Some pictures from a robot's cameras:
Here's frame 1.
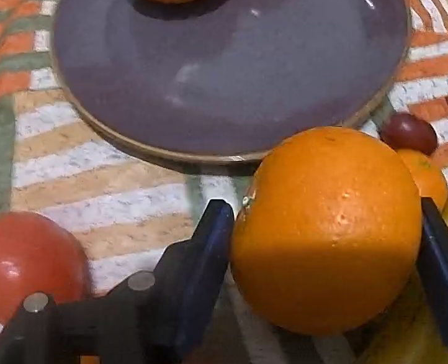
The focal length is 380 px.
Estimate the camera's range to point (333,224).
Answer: Its depth is about 3.4 inches.
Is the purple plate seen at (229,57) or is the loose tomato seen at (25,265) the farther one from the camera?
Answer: I'd go with the purple plate.
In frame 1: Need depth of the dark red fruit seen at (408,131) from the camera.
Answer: 5.7 inches, roughly.
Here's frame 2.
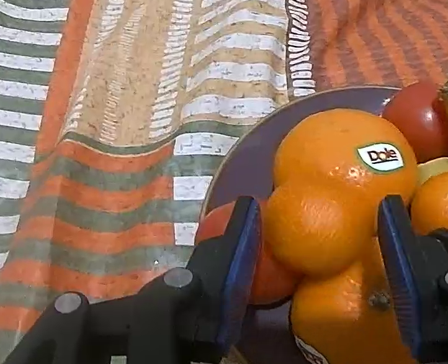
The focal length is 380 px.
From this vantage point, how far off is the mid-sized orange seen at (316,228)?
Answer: Approximately 4.8 inches.
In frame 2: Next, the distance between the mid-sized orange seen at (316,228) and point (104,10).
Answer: 9.9 inches or so.
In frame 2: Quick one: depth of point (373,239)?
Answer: Somewhere near 5.2 inches.
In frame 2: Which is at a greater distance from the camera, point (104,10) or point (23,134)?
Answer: Point (104,10).
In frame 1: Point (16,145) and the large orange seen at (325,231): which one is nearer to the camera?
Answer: Should be the large orange seen at (325,231).
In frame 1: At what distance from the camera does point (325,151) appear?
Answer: Estimated at 3.8 inches.
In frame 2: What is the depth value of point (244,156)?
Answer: The depth is 7.8 inches.
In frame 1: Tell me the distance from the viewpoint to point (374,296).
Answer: Close to 3.6 inches.
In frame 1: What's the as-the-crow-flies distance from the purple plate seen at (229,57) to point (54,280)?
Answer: Looks like 4.9 inches.
